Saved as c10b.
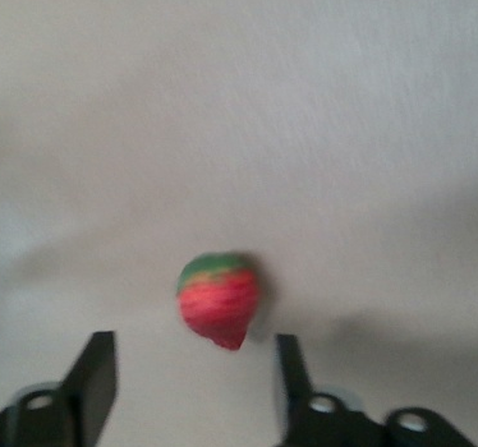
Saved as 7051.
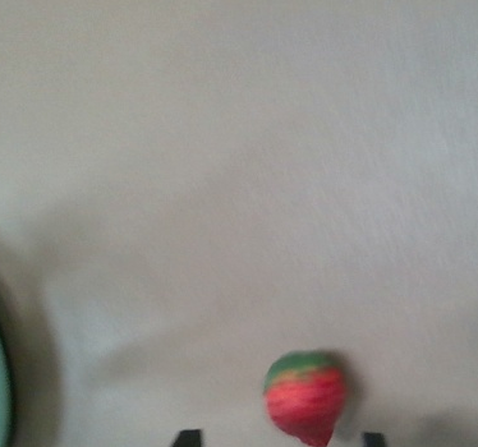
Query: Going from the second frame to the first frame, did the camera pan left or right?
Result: right
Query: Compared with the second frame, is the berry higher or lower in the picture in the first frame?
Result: higher
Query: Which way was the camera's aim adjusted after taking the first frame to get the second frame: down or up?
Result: up
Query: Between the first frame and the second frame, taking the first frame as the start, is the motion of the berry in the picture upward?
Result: no
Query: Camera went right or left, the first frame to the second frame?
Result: left
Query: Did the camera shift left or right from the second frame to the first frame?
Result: right
